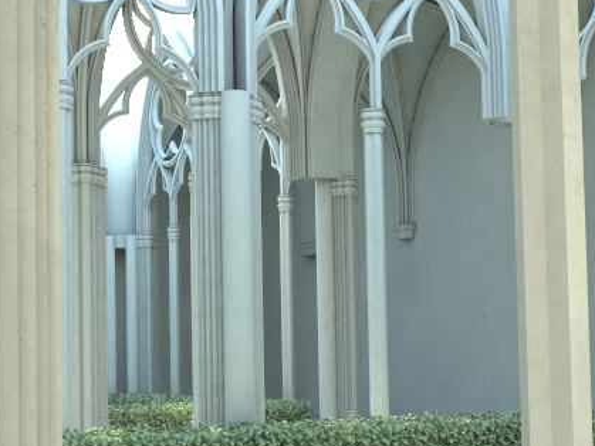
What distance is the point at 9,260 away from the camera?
2470mm

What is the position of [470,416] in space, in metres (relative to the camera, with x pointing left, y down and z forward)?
(-1.67, 1.87, 12.10)

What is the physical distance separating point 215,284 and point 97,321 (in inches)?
181

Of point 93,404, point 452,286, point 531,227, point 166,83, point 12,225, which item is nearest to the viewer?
point 12,225

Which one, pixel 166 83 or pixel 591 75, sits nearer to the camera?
pixel 166 83

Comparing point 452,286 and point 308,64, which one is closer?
point 308,64

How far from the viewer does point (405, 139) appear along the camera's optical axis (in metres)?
24.0

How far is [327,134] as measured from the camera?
1784cm

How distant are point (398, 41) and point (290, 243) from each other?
6.73 metres

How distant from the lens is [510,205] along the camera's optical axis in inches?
839

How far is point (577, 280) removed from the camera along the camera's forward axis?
3.17 metres

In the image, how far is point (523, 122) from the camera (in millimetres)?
3234

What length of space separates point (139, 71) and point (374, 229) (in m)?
5.37

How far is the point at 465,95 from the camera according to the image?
2263cm

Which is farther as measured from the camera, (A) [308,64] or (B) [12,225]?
(A) [308,64]

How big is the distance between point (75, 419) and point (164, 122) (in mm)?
10443

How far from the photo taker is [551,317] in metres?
3.17

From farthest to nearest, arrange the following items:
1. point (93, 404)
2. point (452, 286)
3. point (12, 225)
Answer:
point (452, 286)
point (93, 404)
point (12, 225)

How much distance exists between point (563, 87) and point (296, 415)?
49.4 feet

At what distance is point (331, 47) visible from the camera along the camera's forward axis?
17.7 meters

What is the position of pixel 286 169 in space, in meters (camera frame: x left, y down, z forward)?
(0.16, -0.75, 17.83)

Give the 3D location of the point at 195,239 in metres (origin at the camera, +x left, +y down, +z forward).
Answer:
(0.97, 0.16, 11.99)

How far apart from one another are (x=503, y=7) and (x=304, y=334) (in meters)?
14.6
